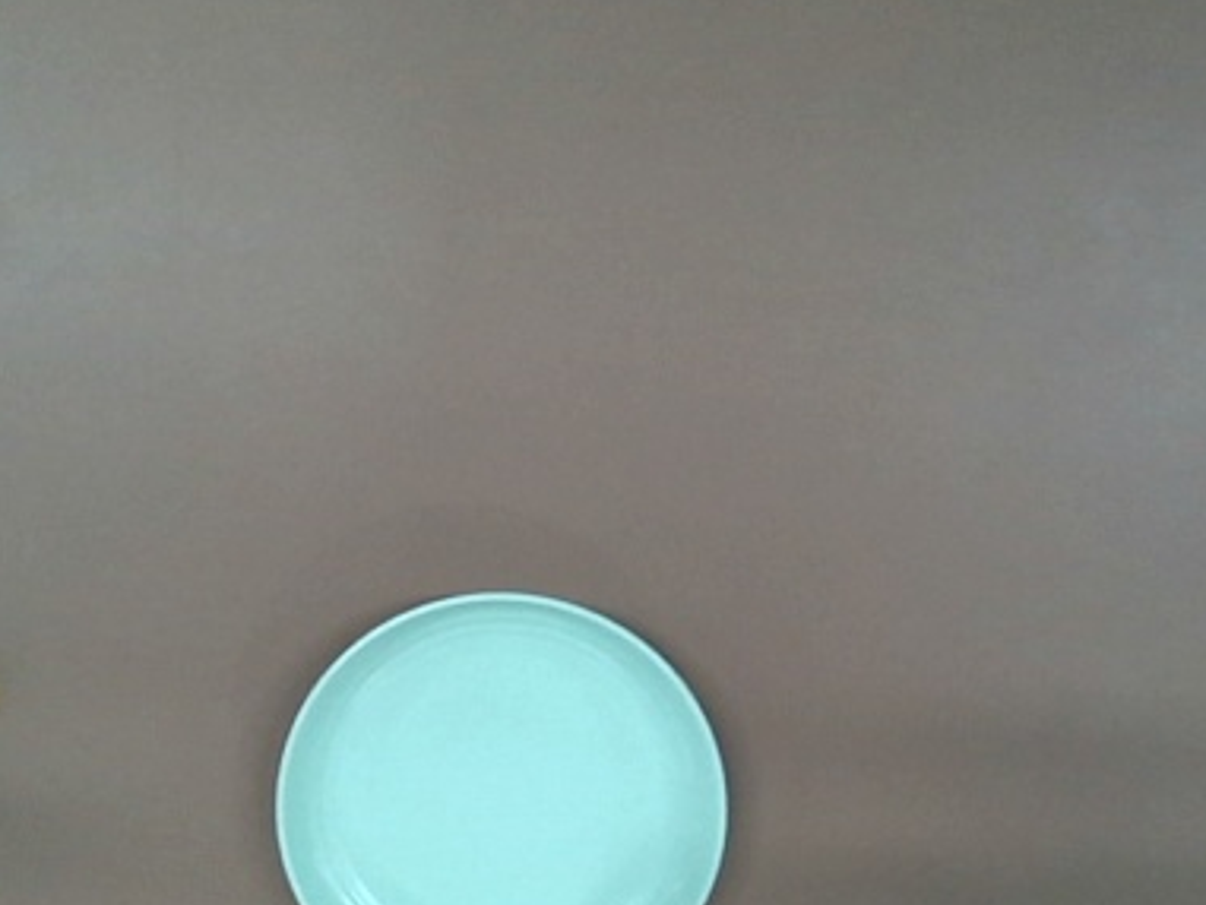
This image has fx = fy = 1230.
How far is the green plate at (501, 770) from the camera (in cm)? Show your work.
Physical size ≈ 19.9 cm
Edges: (280, 808), (726, 808)
Size in pixels = 726 - 280 = 446 px
Distance from the camera = focal length × physical size / size in pixels = 1230 × 19.9 / 446 = 54.9 cm
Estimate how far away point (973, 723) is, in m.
0.554
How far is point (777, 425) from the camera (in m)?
0.534
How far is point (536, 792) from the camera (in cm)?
55.9
